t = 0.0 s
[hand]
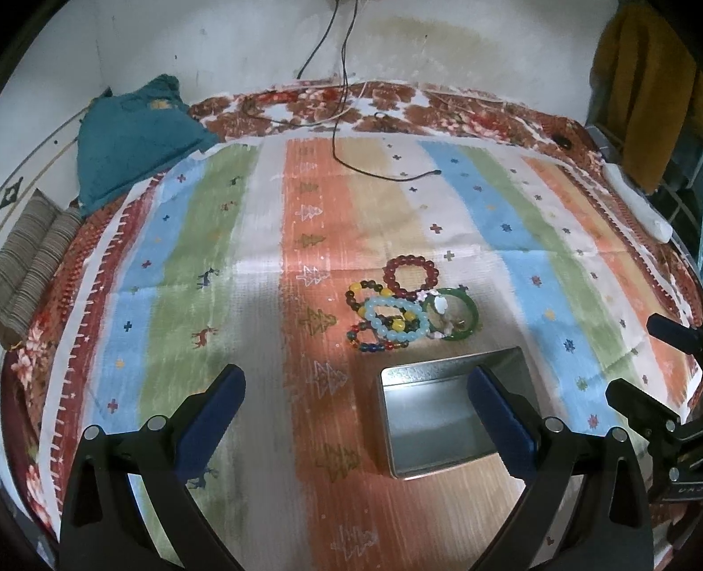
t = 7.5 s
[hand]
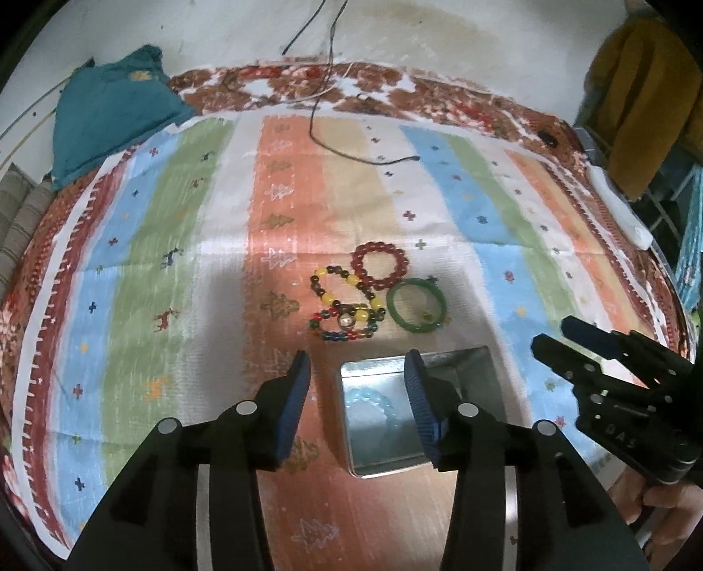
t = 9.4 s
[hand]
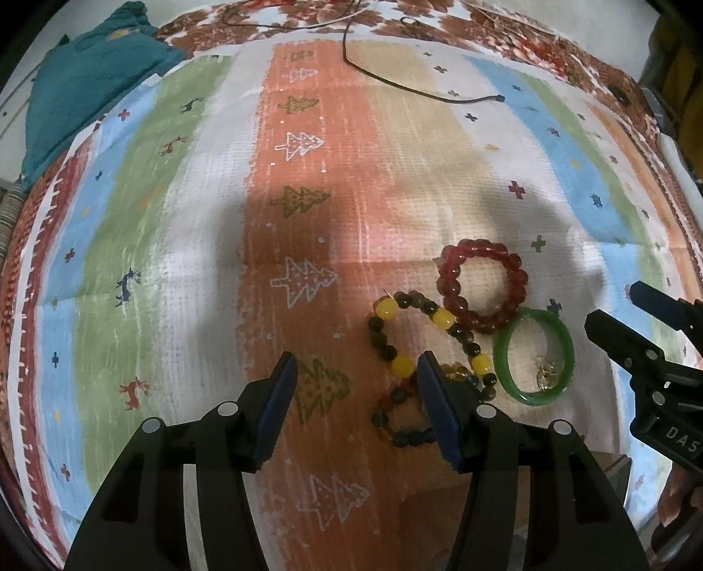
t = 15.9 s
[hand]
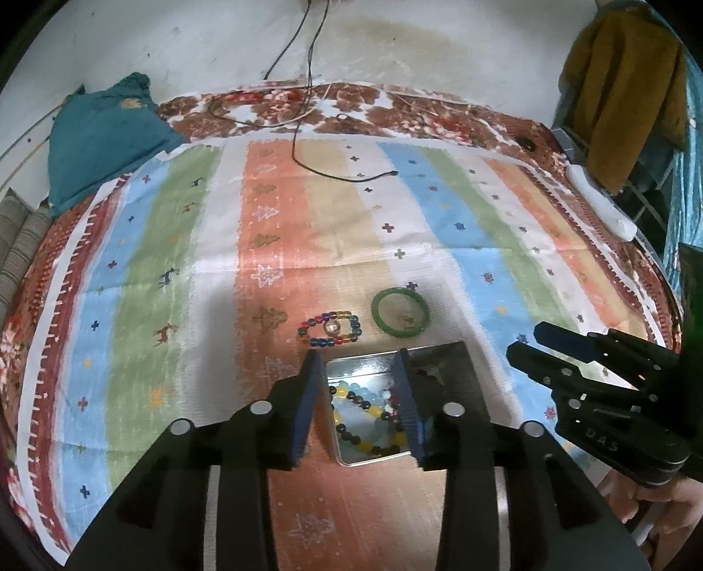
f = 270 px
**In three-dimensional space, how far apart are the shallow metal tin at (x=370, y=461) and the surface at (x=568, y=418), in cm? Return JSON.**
{"estimate_cm": 14.7}

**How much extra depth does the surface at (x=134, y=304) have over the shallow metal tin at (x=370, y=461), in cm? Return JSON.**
{"estimate_cm": 10.2}

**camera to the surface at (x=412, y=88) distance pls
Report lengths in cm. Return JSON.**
{"estimate_cm": 81.8}

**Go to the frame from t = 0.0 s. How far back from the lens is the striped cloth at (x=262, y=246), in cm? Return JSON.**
{"estimate_cm": 36.0}

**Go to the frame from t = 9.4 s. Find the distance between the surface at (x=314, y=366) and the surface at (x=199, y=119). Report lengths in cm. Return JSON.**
{"estimate_cm": 28.4}

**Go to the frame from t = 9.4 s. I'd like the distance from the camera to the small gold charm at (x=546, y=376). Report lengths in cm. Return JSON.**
{"estimate_cm": 15.6}

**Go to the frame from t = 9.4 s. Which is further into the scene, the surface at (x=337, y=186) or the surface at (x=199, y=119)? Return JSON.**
{"estimate": "surface at (x=199, y=119)"}

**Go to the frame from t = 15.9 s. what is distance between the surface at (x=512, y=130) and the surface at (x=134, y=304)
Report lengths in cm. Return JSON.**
{"estimate_cm": 129.4}

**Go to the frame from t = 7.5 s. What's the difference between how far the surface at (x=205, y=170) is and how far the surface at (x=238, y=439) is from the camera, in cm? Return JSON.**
{"estimate_cm": 32.5}

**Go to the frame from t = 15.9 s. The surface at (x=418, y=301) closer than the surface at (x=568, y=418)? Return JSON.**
{"estimate": false}

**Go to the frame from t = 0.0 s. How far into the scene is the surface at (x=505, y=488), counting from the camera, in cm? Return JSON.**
{"estimate_cm": 18.2}

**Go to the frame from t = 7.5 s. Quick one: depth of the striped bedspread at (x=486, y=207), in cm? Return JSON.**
{"estimate_cm": 44.9}

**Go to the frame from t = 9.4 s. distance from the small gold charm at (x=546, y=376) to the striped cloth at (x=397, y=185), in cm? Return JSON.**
{"estimate_cm": 18.6}

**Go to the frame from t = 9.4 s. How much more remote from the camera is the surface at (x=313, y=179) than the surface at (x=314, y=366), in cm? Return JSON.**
{"estimate_cm": 4.7}

